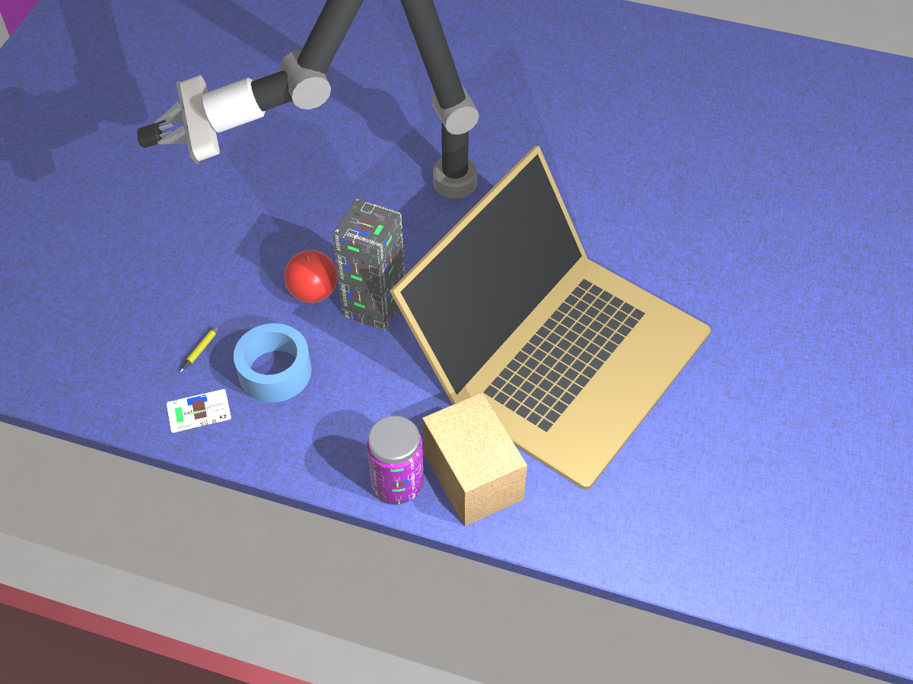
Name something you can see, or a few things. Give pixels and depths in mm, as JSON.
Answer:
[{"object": "charger", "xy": [151, 134], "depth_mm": 1623}, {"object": "laptop", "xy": [543, 327], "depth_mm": 1770}]

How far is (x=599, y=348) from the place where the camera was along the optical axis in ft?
5.734

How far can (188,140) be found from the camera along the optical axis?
160.5 centimetres

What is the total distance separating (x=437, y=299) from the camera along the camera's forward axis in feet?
5.374

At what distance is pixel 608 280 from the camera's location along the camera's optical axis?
71.80 inches

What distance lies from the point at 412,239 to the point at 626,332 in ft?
1.244

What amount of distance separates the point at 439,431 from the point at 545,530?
7.82 inches

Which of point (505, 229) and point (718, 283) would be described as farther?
point (718, 283)

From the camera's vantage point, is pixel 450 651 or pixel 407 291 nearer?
pixel 407 291

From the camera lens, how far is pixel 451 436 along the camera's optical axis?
5.123 ft

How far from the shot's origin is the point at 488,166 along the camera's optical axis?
78.03 inches

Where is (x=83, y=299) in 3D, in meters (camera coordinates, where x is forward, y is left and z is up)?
(1.818, 0.576, 0.066)

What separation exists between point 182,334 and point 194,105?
1.169ft

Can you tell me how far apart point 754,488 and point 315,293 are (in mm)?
695

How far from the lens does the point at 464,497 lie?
152.7 cm

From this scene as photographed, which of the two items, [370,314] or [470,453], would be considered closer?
[470,453]

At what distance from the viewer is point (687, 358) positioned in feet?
5.703

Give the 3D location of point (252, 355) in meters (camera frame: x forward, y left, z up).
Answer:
(1.738, 0.300, -0.020)
